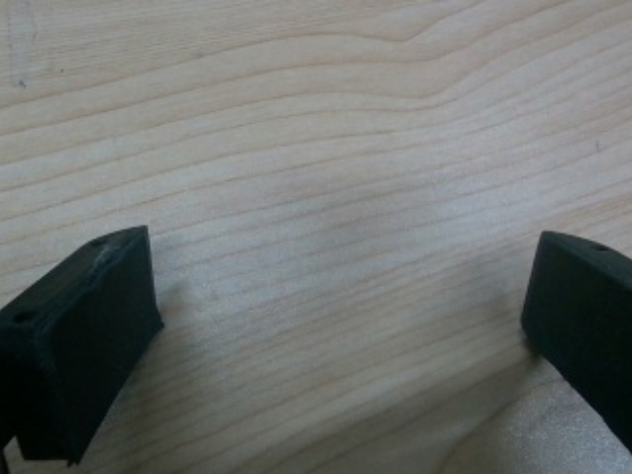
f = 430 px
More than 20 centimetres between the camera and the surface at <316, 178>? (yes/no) no
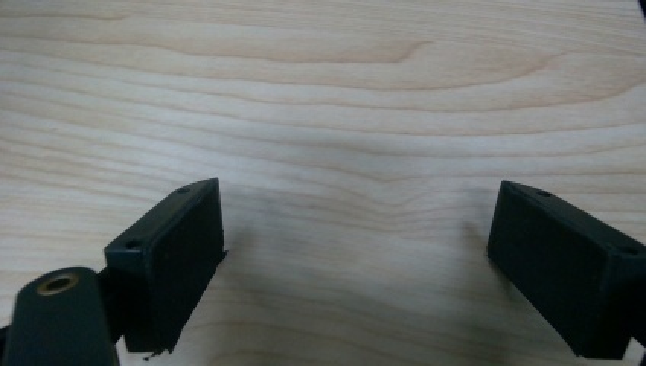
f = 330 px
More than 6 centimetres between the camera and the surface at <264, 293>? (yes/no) yes
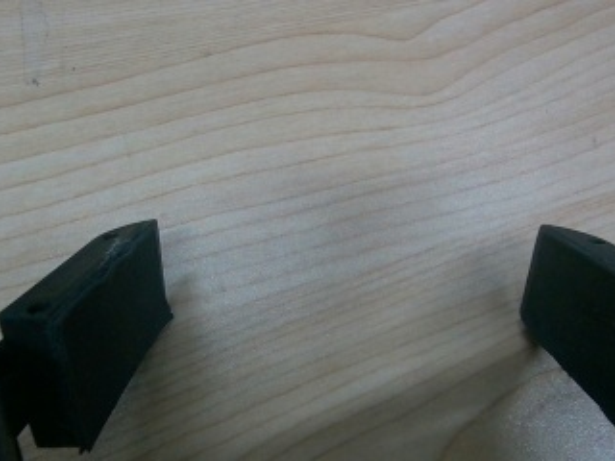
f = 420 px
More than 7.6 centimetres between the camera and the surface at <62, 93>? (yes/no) yes
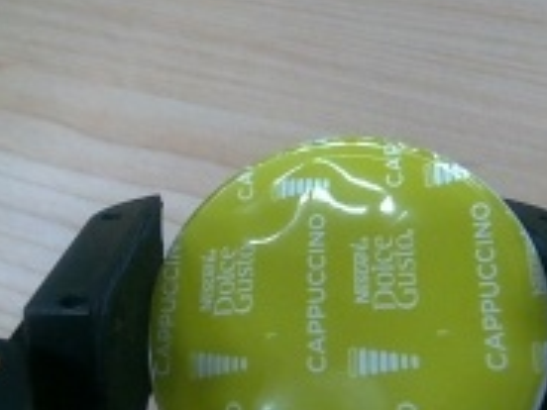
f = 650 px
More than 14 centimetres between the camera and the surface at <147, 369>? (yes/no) no
